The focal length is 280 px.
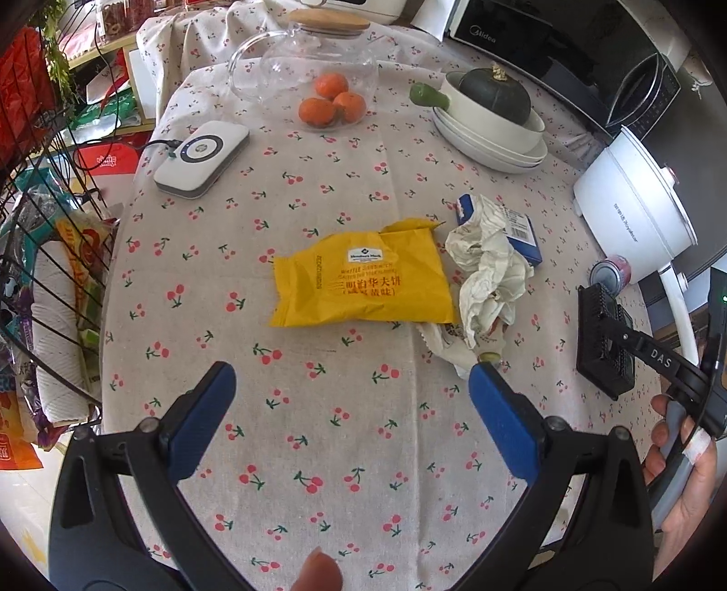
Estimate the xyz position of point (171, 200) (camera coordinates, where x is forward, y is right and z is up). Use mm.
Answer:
(196, -154, 74)

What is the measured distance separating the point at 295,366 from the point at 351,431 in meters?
0.05

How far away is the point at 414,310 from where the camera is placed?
17.0cm

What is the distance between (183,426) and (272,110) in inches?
12.35

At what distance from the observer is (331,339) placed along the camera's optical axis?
0.18 meters

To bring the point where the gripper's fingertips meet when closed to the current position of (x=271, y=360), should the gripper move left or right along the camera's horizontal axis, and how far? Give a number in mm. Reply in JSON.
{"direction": "left", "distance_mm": 50}

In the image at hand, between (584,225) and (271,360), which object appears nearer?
(271,360)

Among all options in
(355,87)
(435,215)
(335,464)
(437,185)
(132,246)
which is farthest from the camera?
(355,87)

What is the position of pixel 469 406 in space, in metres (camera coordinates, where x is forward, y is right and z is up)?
(0.179, 0.086, -0.088)

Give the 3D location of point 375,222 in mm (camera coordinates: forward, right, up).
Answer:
(227, 20, 53)

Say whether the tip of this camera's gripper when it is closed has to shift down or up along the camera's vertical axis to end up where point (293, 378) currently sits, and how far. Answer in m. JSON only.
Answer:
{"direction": "down", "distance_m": 0.022}

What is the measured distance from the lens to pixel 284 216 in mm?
212

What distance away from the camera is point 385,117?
30.0cm

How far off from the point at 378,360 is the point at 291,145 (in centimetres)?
21.3

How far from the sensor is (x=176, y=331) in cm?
15.8

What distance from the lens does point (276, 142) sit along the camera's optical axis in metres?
0.24

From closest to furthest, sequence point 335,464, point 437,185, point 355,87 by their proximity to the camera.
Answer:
point 335,464, point 437,185, point 355,87

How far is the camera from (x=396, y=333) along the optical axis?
0.19 metres

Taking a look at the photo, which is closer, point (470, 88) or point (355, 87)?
point (470, 88)

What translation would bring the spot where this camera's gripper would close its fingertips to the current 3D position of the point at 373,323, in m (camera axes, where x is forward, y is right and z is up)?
(0.060, 0.015, 0.009)

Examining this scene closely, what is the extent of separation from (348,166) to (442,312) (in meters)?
0.16

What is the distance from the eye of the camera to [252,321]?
0.17 m

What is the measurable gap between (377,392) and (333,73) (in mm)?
357

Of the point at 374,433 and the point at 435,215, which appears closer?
the point at 374,433

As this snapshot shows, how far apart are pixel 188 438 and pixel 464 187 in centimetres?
31.2

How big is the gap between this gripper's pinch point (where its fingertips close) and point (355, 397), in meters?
0.05

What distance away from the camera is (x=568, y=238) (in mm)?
289
